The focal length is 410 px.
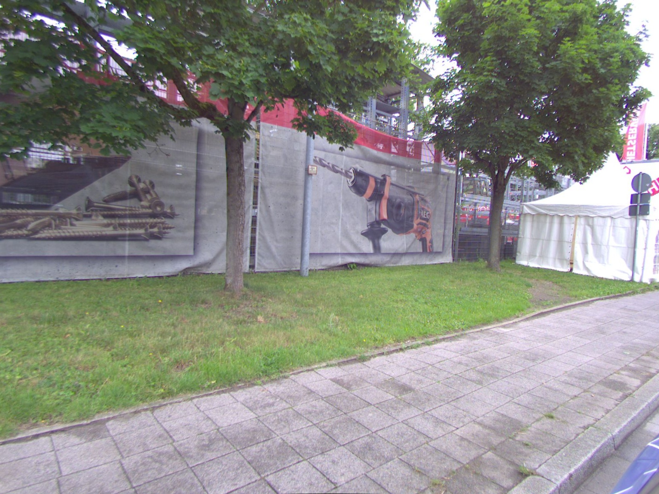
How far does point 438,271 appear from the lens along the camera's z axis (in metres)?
11.2

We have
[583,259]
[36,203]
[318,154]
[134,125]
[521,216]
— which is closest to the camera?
[134,125]

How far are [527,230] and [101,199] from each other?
14.0m

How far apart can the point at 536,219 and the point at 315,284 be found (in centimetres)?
1068

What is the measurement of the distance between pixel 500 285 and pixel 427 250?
13.3 ft

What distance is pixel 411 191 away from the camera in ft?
41.9

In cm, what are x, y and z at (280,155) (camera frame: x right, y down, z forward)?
(-115, -208, 966)

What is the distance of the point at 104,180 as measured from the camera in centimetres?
732

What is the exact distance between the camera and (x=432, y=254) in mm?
13707

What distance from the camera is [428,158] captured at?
43.1 ft

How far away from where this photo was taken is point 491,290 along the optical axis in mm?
8756

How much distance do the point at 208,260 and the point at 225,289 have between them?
203cm

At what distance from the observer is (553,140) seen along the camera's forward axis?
10.7 metres

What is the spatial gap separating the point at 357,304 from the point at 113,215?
15.4 feet

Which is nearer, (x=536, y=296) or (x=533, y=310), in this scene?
(x=533, y=310)

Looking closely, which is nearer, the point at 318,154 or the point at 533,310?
the point at 533,310

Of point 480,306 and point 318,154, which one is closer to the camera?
point 480,306

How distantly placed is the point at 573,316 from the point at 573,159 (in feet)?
13.4

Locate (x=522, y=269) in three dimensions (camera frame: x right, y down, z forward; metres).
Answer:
(6.57, 0.72, 13.83)

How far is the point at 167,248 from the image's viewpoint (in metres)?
8.14

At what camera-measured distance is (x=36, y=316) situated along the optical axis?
15.3 feet

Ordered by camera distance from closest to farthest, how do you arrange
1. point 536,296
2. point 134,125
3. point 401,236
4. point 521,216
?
point 134,125
point 536,296
point 401,236
point 521,216

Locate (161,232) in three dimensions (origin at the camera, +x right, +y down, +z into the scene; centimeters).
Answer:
(-329, -27, 805)
